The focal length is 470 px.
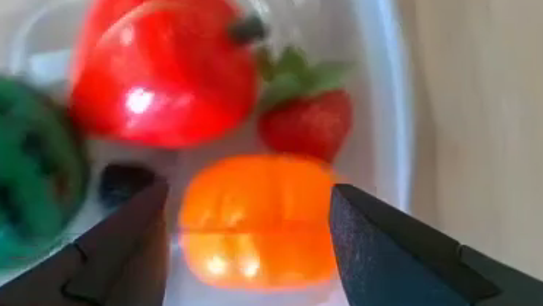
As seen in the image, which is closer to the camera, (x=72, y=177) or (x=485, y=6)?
(x=72, y=177)

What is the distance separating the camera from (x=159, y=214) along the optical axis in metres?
0.089

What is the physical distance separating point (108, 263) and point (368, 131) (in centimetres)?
13.4

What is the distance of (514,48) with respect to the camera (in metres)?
0.191

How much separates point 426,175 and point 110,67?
122 millimetres

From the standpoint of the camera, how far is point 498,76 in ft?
0.622

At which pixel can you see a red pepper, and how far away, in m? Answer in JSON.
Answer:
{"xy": [162, 50], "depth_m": 0.128}

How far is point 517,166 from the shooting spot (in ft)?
0.615

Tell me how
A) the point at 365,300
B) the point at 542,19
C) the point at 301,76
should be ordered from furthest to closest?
the point at 542,19 → the point at 301,76 → the point at 365,300

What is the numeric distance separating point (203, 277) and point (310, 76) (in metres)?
0.081

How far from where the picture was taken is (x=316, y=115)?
0.162m

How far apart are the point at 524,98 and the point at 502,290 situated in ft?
0.476

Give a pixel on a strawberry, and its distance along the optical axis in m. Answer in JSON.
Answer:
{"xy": [308, 123], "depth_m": 0.161}

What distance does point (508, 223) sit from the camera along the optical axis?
18.6 centimetres

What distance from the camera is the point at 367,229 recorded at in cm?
9.0

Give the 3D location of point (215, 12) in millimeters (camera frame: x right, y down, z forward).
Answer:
(-18, -44, 143)

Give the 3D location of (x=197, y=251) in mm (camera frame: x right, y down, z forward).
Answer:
(-21, 28, 133)

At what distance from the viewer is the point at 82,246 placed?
71 mm

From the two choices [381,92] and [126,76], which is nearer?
[126,76]
